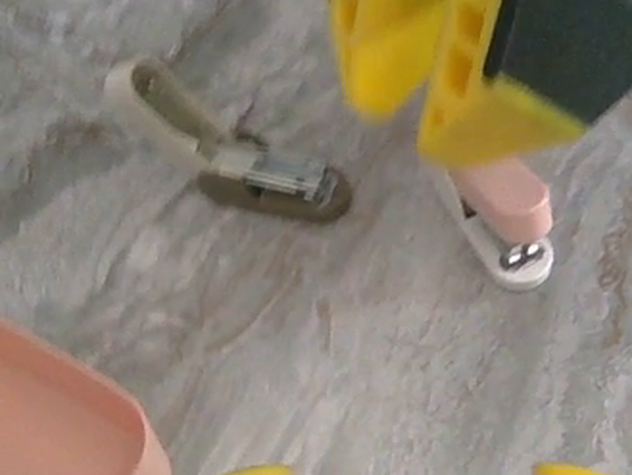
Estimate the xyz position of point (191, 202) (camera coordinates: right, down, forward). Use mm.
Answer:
(-57, -16, 359)

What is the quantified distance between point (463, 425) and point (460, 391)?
0.045 feet

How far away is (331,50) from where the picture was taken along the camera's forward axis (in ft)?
1.303

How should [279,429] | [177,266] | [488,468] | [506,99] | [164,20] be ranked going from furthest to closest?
[164,20] → [177,266] → [279,429] → [488,468] → [506,99]

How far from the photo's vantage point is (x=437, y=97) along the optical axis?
0.598 feet

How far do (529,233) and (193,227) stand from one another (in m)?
0.155

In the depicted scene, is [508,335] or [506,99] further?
[508,335]

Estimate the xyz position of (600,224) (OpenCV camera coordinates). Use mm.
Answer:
(122, -6, 314)

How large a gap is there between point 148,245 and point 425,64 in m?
0.174

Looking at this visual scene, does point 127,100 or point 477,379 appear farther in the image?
point 127,100

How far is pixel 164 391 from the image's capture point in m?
0.310

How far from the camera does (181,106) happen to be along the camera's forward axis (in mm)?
326

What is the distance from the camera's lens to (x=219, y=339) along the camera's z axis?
318mm

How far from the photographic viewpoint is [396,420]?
0.286m

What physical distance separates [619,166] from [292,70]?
0.564 feet

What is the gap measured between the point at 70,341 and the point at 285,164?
118mm

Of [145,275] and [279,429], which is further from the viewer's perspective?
[145,275]

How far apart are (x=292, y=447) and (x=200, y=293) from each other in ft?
0.266

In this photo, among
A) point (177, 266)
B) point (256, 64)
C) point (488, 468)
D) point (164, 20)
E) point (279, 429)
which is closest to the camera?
point (488, 468)

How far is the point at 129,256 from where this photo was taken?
0.349 metres

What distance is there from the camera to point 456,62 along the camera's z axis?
0.578 ft

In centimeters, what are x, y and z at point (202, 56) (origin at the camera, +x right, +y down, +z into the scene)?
(-6.0, -9.7, 41.2)

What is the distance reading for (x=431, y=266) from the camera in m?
0.318
